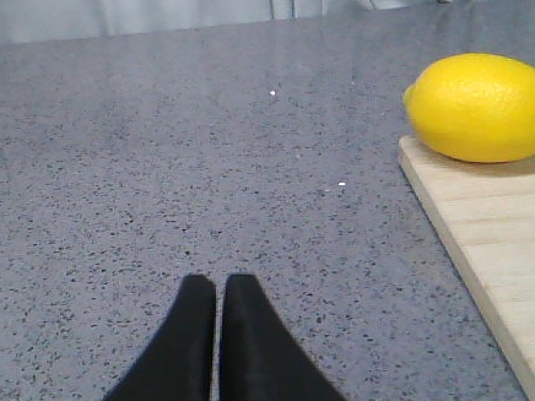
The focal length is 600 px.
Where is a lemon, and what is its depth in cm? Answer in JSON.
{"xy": [480, 108], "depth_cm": 34.0}
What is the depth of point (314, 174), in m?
0.41
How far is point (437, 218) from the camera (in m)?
0.34
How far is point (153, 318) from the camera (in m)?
0.31
